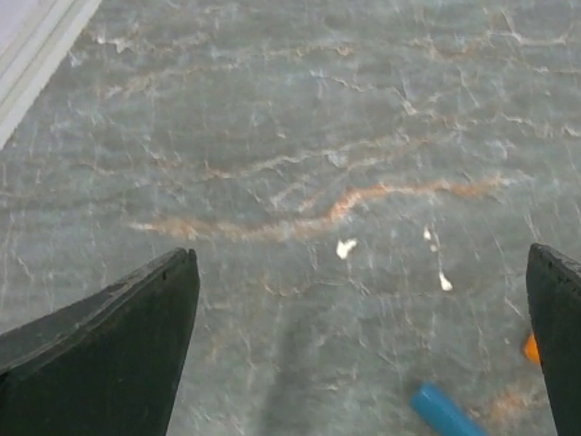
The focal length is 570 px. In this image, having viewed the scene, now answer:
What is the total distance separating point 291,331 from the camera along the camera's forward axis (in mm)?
246

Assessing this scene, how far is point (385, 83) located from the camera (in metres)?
0.30

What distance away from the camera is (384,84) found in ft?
0.97

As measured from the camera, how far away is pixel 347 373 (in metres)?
0.23

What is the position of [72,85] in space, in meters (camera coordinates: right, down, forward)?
(-0.116, -0.072, 0.319)

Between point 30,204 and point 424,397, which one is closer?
point 424,397

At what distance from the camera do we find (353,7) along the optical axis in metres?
0.32

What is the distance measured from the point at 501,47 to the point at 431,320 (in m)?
0.16

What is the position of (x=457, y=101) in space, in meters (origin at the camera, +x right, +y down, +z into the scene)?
(0.088, -0.061, 0.286)

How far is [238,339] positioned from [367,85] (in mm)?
146

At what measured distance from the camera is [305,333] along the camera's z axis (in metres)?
0.24

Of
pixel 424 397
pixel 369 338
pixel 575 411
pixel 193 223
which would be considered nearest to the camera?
pixel 575 411

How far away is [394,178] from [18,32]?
0.27 meters

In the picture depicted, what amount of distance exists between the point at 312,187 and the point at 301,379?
3.51 inches

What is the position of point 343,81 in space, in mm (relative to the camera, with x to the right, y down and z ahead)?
(29, -73, 300)

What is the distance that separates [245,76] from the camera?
12.18 inches

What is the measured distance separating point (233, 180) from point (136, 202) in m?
0.05

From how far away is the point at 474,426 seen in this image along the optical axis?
21.3 centimetres

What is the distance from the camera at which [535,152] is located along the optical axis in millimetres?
268

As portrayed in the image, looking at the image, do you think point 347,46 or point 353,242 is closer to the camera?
point 353,242

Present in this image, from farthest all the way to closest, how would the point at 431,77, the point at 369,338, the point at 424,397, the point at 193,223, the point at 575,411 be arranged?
the point at 431,77
the point at 193,223
the point at 369,338
the point at 424,397
the point at 575,411

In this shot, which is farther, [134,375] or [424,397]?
[424,397]

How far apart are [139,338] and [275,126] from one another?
192mm
